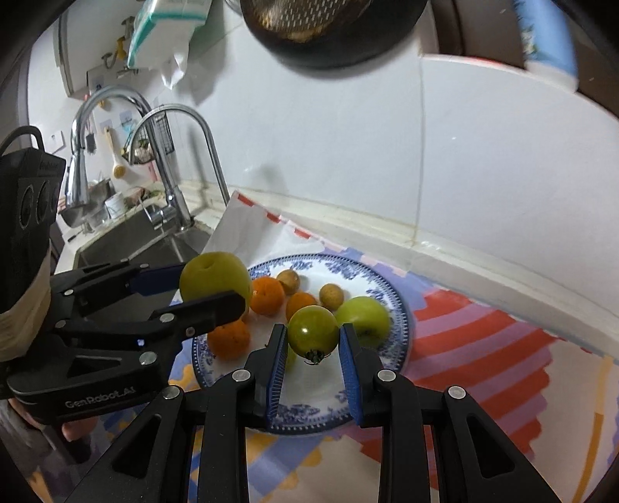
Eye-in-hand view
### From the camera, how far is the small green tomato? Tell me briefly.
The camera is 112 mm from the small green tomato.

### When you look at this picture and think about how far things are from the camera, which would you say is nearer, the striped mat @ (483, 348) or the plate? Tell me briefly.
It looks like the striped mat is nearer.

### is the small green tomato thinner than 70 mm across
yes

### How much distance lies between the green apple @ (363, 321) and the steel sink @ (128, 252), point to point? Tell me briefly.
Just about 619 mm.

